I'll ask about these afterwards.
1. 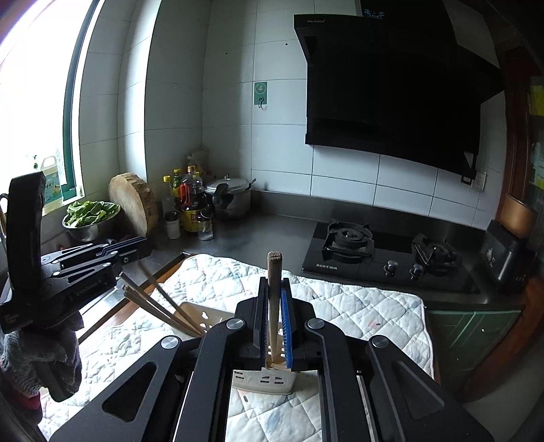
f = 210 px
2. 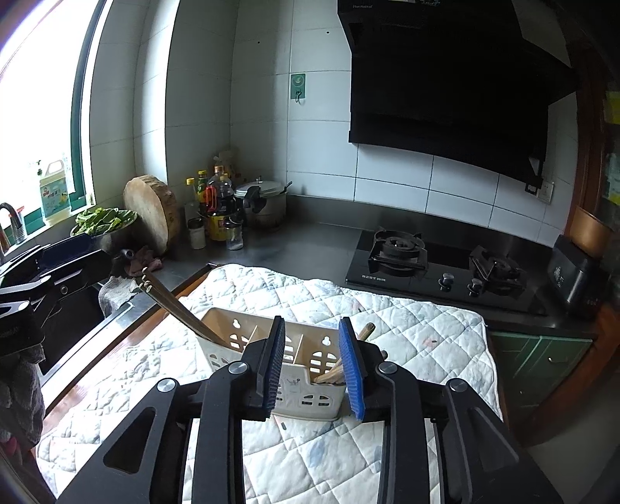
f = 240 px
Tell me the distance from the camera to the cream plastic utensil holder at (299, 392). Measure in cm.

Somewhere near 25.7 cm.

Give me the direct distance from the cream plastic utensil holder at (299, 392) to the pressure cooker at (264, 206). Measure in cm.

About 75.4 cm apart.

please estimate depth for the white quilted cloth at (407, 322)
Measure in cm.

Depth: 47.8 cm.

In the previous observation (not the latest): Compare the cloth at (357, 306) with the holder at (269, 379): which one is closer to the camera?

That's the holder.

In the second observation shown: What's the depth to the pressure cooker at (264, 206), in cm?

About 89.0 cm from the camera.

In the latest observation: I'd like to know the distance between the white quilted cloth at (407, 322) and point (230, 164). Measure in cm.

Close to 104.2 cm.

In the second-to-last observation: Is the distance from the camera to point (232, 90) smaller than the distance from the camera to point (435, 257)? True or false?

false

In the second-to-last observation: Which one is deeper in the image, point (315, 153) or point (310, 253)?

Point (315, 153) is further.

